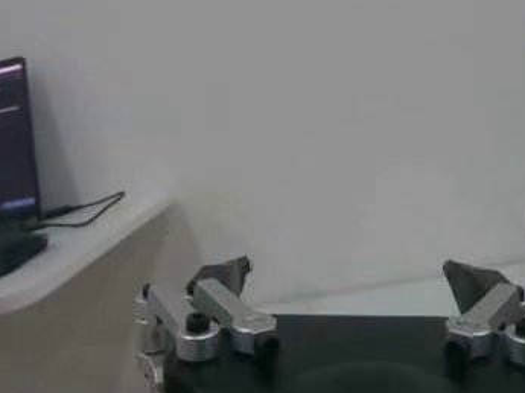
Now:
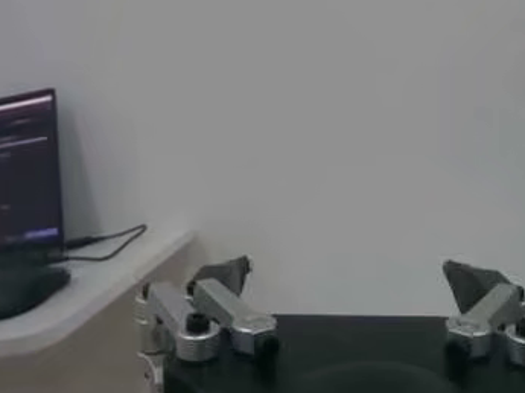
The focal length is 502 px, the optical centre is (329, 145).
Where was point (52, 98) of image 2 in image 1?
[22, 66]
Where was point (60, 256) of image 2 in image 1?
[37, 224]
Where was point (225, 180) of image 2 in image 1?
[202, 145]
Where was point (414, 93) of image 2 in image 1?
[388, 52]
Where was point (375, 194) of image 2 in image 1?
[351, 154]
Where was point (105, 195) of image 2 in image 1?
[82, 164]
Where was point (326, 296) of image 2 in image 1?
[306, 255]
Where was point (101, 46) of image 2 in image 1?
[70, 12]
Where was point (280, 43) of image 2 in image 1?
[253, 5]
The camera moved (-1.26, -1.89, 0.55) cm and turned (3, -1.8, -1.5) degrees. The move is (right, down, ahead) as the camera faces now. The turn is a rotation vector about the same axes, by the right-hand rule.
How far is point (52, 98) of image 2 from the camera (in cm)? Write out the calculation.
Same point in image 1: (22, 66)
Lens distortion: small
With the camera's turn undone = (22, 66) rotated by (-3, 1.8, 1.5) degrees = (47, 86)
Parallax in y = 86 − 98 = -12 px
Pixels from centre = 86 − 145 = -59 px
Depth = (focal length × move down − pixels from centre × move ahead) ÷ parallax = (502 × (-1.89) − (-59) × 0.55) ÷ (-12) = (-948.78 − (-32.45)) ÷ (-12) = -916.33 ÷ (-12) = 76.4 cm
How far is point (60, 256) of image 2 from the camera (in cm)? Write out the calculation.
Same point in image 1: (37, 224)
Lens distortion: small
With the camera's turn undone = (37, 224) rotated by (-3, 1.8, 1.5) degrees = (53, 242)
Parallax in y = 242 − 256 = -14 px
Pixels from centre = 242 − 145 = 97 px
Depth = (focal length × move down − pixels from centre × move ahead) ÷ parallax = (502 × (-1.89) − 97 × 0.55) ÷ (-14) = (-948.78 − 53.35) ÷ (-14) = -1002.13 ÷ (-14) = 71.6 cm
